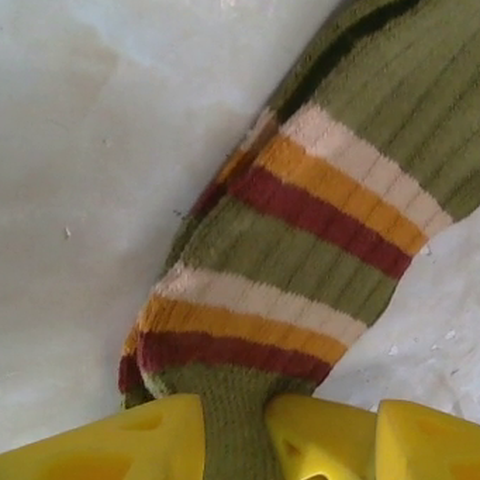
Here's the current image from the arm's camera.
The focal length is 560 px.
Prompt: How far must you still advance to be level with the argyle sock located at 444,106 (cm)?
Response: I'd say 8.3 cm.

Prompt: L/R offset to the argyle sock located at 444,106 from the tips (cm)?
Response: 4.2 cm right, roughly.

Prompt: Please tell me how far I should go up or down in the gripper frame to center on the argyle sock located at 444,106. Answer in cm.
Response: The gripper should go 3.4 cm up.

